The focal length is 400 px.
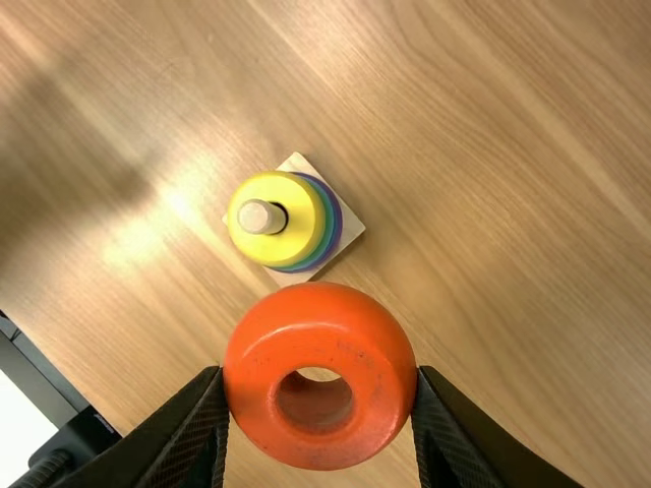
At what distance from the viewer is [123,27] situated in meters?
0.33

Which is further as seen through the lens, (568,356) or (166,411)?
(568,356)

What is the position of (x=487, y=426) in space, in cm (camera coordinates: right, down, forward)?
(2.7, 2.9, 6.4)

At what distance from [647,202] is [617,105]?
0.282ft

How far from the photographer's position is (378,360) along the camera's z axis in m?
0.08

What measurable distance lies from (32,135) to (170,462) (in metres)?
0.38

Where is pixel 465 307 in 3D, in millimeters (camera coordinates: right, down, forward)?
(126, 53, 339)

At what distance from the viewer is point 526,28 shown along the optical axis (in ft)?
1.06

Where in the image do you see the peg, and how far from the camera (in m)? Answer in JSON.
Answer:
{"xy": [262, 216], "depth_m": 0.152}

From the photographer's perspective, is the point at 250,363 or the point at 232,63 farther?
the point at 232,63

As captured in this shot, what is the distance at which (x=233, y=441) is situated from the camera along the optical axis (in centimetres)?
34.9

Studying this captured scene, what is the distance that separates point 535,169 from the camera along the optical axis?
33.1 centimetres

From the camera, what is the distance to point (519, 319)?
33.8cm

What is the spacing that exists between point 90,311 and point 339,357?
0.34 m

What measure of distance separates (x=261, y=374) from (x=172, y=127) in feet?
1.00

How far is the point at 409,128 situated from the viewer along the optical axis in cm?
33.1

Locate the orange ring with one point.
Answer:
(317, 341)

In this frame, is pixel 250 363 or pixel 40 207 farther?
pixel 40 207

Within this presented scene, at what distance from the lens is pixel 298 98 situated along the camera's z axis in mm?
332
